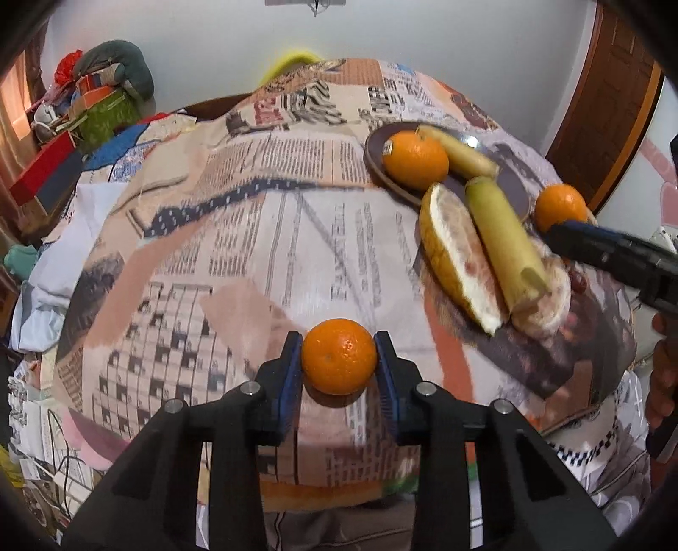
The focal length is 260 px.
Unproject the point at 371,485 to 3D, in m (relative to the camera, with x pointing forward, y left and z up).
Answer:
(0.097, -0.016, -0.105)

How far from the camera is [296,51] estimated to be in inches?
39.62

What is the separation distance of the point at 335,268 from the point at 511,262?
0.373 ft

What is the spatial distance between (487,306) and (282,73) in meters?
1.516

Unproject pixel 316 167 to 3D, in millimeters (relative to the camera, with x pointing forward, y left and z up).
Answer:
(237, 22, 103)

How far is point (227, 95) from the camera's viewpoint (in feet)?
3.746

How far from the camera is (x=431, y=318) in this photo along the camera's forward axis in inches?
5.82

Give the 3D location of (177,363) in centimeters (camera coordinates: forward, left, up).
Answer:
(12.2, 9.3, -5.2)

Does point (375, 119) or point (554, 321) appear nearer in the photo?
point (554, 321)

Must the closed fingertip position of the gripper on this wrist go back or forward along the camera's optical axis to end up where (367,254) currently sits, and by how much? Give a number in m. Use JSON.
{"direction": "forward", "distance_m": 0.039}

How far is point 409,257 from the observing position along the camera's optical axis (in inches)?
6.87

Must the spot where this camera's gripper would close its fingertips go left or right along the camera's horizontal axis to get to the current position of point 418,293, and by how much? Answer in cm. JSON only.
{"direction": "right", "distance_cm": 4.9}

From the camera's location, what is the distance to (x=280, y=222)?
0.181 meters

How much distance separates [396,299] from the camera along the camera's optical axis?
0.153 metres

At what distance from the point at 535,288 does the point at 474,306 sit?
0.140ft

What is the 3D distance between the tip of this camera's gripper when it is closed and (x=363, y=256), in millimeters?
62

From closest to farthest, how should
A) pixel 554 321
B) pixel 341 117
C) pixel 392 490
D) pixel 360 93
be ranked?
1. pixel 392 490
2. pixel 554 321
3. pixel 341 117
4. pixel 360 93

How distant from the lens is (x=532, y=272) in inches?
5.14

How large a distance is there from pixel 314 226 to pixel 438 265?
3.47 inches

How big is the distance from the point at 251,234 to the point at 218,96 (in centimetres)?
152.7

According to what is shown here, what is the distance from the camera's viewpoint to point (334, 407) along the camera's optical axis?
0.119 metres

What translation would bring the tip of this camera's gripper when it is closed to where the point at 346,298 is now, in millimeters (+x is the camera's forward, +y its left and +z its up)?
(19, -4, 21)

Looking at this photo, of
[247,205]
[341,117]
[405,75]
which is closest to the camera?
[247,205]

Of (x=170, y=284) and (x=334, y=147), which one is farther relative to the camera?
(x=334, y=147)

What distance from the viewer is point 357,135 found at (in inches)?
11.09

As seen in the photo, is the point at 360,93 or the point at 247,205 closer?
the point at 247,205

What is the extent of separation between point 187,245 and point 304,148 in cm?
15.4
